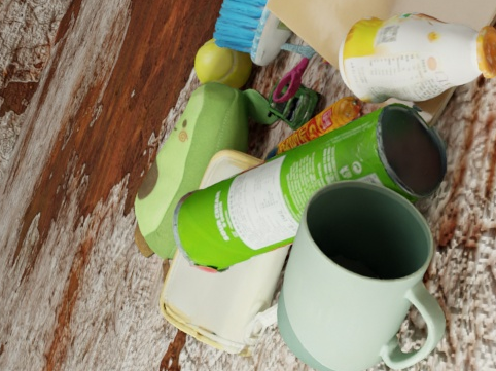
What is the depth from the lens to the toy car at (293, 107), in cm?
90.7
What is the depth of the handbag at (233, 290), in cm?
82.0
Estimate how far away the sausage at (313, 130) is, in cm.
85.2
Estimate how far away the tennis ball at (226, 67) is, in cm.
108.3
